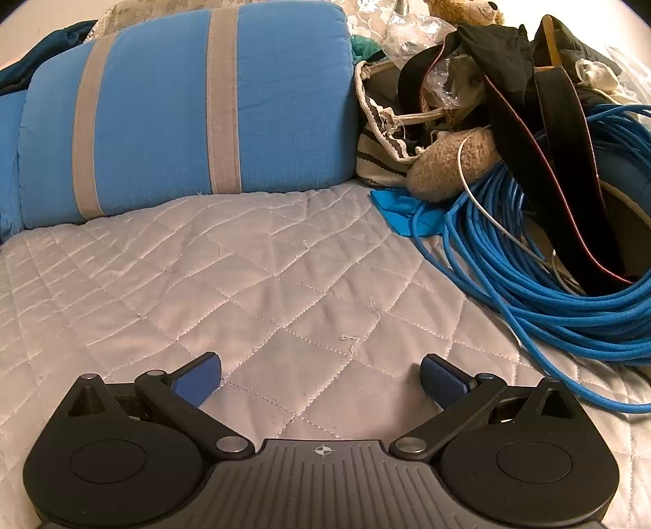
The real-world distance between the pillow at (x=183, y=113) and the striped bag at (x=382, y=134) is approximately 260 mm.
The straight-line distance between point (x=133, y=156) and point (x=401, y=192) is 356 mm.
From point (x=338, y=409) to point (x=360, y=327) it is 58 mm.
